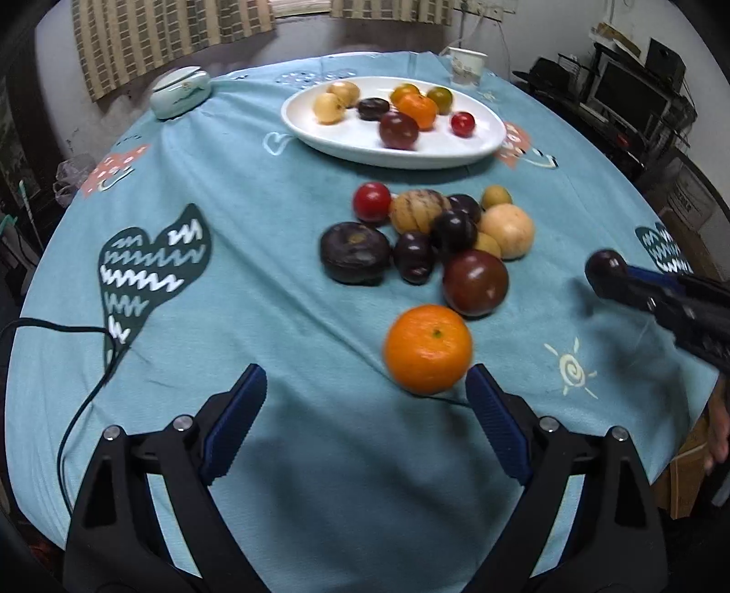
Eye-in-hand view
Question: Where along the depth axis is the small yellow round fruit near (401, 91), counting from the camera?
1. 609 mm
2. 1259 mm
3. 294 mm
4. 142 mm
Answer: 3

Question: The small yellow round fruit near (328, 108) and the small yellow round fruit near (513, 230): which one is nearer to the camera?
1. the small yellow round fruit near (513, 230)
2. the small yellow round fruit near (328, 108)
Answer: 1

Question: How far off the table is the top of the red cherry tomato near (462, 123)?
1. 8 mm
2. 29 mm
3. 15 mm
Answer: 2

